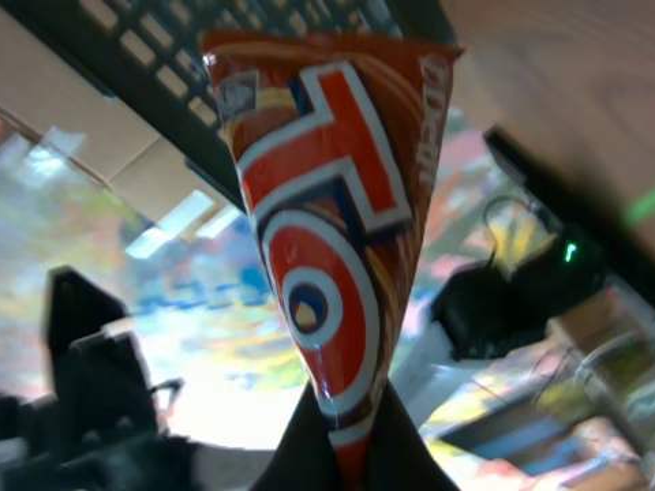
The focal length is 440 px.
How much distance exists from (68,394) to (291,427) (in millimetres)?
313

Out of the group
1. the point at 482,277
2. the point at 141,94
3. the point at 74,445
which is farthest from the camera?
the point at 482,277

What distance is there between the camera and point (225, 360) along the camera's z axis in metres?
1.344

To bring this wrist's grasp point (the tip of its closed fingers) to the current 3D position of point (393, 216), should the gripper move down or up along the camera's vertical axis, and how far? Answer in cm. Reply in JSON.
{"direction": "up", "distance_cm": 3.9}

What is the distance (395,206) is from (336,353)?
1.03 inches

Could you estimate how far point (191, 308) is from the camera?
1.168 meters

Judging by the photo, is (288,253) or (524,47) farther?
(524,47)

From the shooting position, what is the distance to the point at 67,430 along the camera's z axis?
303mm

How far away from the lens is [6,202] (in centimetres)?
85.8

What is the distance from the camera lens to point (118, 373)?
0.323 meters

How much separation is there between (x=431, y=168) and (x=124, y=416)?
30.8 cm

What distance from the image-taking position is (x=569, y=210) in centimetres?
41.1

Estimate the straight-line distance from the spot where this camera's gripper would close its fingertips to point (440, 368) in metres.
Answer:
0.382

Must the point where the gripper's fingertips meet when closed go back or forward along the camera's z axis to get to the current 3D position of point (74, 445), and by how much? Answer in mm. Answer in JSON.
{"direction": "forward", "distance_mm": 204}

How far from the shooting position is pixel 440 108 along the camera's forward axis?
0.271 ft

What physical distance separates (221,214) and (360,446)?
3.120 ft

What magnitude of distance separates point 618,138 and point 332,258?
0.881 feet

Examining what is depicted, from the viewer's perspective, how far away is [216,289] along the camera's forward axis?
3.749ft

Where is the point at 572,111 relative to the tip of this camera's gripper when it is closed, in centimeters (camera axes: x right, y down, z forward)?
(16.6, -12.7, 20.2)

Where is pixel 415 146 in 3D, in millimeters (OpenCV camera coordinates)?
(16, -18, 78)

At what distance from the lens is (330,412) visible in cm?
6.9

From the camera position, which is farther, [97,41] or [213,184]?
[213,184]

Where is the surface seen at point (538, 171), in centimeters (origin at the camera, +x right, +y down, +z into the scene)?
(22.2, -7.8, 45.8)

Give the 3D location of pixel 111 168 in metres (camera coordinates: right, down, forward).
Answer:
(-0.415, -0.148, 0.858)

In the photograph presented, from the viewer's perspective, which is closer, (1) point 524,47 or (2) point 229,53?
(2) point 229,53

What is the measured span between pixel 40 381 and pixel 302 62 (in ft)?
4.684

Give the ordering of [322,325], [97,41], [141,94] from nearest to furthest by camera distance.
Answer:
[322,325] < [97,41] < [141,94]
